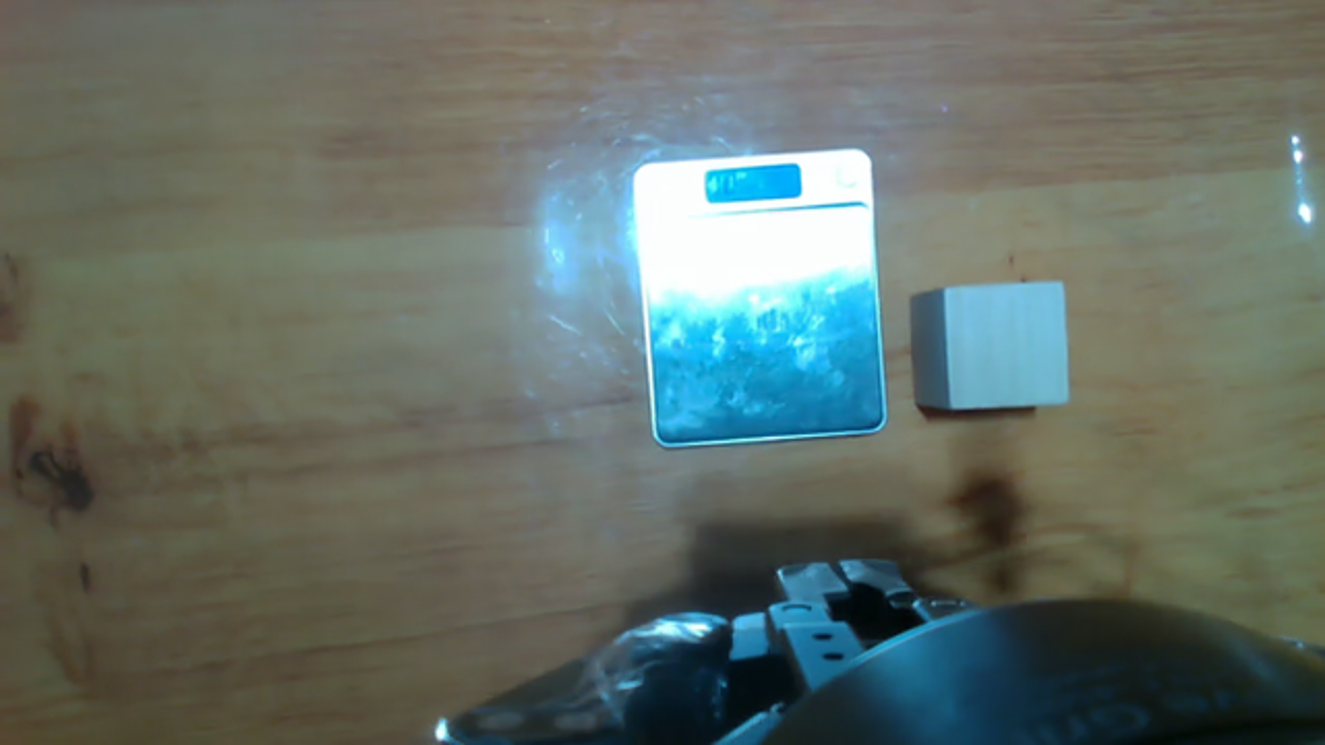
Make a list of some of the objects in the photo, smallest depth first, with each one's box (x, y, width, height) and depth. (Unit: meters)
white wooden cube: [911, 281, 159, 129], 0.380 m
silver digital scale: [634, 151, 252, 296], 0.416 m

